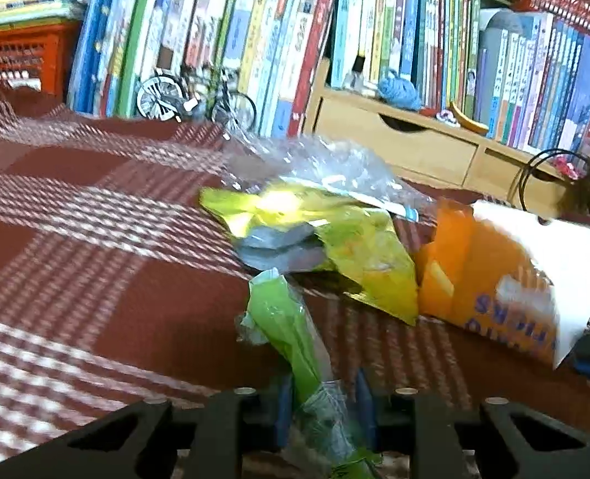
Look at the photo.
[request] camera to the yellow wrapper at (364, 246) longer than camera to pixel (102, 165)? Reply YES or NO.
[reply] NO
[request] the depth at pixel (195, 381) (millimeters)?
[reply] Somewhere near 181 millimeters.
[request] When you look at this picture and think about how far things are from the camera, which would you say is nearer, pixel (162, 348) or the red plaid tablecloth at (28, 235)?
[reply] Pretty sure it's pixel (162, 348).
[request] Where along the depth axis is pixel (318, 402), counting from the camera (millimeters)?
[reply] 119 millimeters from the camera.
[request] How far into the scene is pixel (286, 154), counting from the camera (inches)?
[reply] It's roughly 13.8 inches from the lens.
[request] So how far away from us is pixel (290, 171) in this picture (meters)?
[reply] Pixel (290, 171) sits about 0.347 meters away.
